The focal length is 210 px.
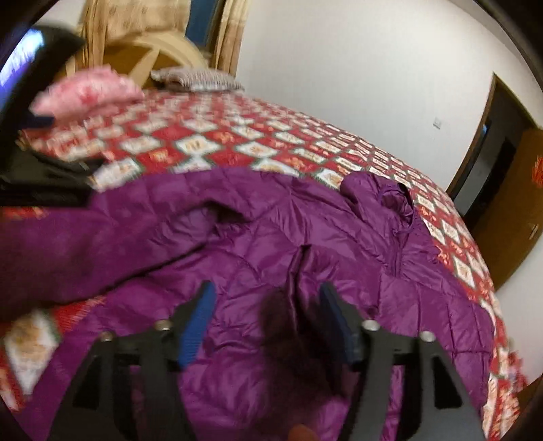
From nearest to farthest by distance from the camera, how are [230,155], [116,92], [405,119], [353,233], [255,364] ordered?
[255,364] < [353,233] < [230,155] < [116,92] < [405,119]

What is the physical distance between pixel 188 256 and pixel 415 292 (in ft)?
0.898

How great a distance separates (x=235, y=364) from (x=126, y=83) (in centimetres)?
106.3

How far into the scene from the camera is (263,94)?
174.5 centimetres

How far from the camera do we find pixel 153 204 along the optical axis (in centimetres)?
22.1

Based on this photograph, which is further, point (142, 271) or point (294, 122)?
point (294, 122)

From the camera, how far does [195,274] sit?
17.6 centimetres

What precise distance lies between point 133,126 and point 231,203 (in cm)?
46.0

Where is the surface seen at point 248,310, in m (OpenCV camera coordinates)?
(-0.014, 0.068, 0.169)

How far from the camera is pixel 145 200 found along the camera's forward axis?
22.5cm

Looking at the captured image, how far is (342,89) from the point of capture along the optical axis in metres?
1.396

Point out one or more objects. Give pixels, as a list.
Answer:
- hood (379, 193)
- brown door (509, 209)

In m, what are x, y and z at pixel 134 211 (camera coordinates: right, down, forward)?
(-0.153, -0.023, 0.209)

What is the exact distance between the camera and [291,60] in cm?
144.9

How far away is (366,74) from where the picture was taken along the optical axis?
4.007 feet

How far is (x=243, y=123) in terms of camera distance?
610 mm

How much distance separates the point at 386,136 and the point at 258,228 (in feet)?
5.920

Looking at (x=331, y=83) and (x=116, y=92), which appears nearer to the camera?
(x=116, y=92)
